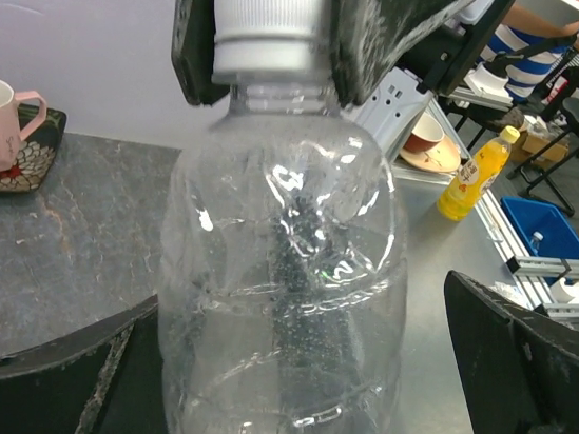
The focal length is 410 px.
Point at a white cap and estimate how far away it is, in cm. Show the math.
Pixel: (272, 15)
Edge pixels: (216, 23), (329, 23)
Size in pixels = 329 - 216 = 113 px
Physical size ≈ 2.3 cm
Depth = focal length * physical size / size in pixels = 410 * 2.3 / 113 = 8.3 cm
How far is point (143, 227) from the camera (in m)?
0.606
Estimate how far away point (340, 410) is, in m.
0.082
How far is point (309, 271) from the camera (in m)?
0.078
